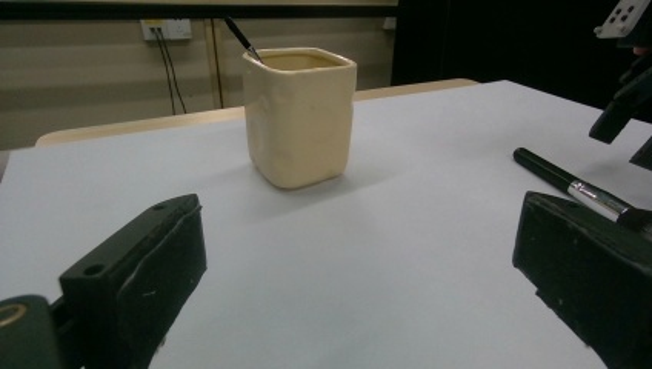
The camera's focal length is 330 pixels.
Question: Given 20 cm, is the cup at pixel [300, 116] nearer the camera than that?
Answer: no

Question: the spot at [531, 171] further from lens than the spot at [623, 134]
Answer: no

Question: How far away from the viewer does the brush at pixel [572, 185] sit (centimeters)?
Answer: That's 31.8 cm.

Question: Which of the spot at [408, 177] or the spot at [529, 65] is the shorter distance from the camera?
Answer: Should be the spot at [408, 177].

Question: Find which of the spot at [43, 62] and the spot at [63, 139] lies farther from the camera.
Answer: It's the spot at [43, 62].

